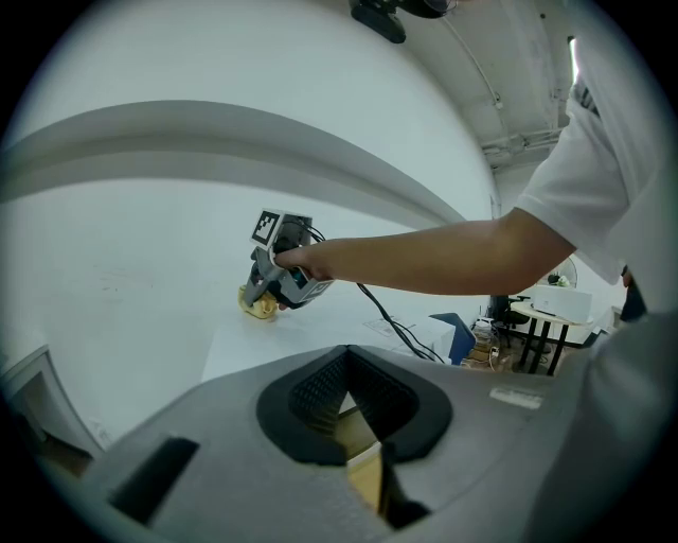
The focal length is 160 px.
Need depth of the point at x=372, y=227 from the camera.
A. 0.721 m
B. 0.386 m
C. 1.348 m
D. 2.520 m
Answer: A
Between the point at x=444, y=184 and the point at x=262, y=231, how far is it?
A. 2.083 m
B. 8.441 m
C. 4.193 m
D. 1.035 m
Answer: D
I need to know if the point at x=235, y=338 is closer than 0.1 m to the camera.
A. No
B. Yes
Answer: A
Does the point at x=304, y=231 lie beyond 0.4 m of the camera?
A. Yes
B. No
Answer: B
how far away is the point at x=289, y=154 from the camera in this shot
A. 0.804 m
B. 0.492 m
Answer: B
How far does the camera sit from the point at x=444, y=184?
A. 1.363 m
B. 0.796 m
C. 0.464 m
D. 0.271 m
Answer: B
